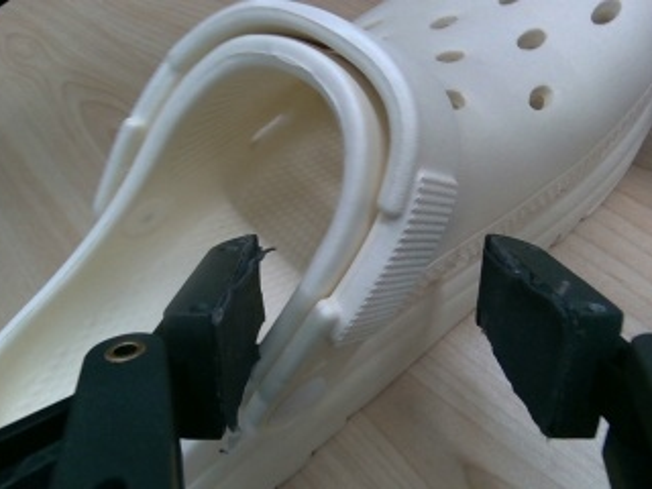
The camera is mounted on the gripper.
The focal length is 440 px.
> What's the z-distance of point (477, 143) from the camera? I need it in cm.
Approximately 11.3 cm.
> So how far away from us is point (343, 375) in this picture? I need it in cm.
Approximately 12.7 cm.
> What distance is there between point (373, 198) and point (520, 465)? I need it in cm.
Approximately 9.5 cm.
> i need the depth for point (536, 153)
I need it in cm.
Approximately 12.1 cm.
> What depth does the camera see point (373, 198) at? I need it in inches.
Approximately 3.8 in.
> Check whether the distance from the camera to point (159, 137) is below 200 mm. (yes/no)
Yes.
